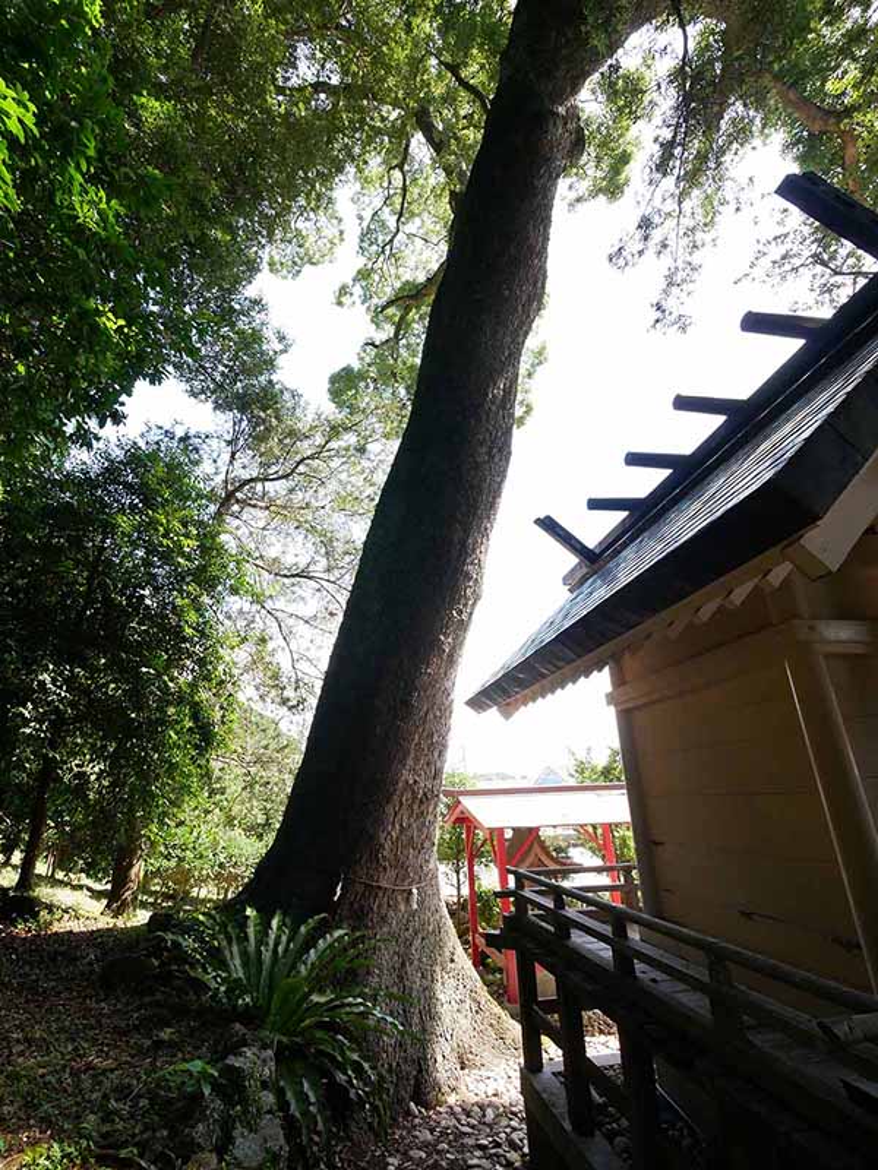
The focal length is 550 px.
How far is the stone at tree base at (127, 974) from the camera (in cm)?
362.7
